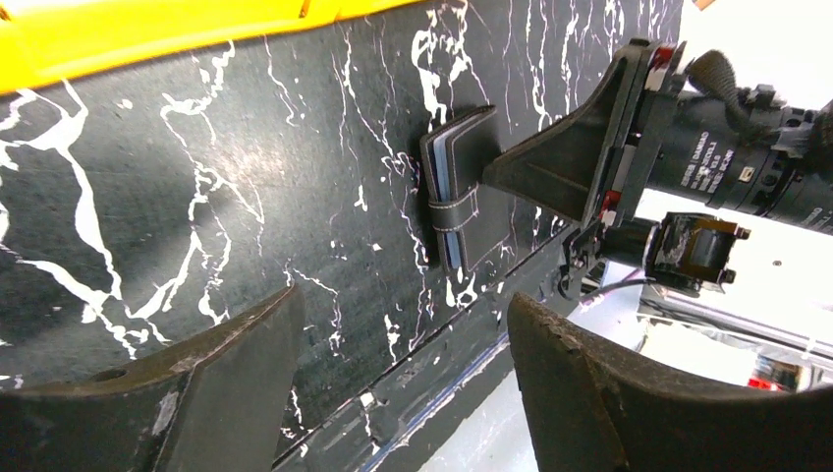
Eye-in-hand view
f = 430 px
Is the card holder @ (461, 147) still farther away than 10 inches along the line the tool tip is pointing? Format: JSON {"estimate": false}
The card holder sideways from the fingers: how far in inches? Format: JSON Use signs: + is right. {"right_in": 1.4}
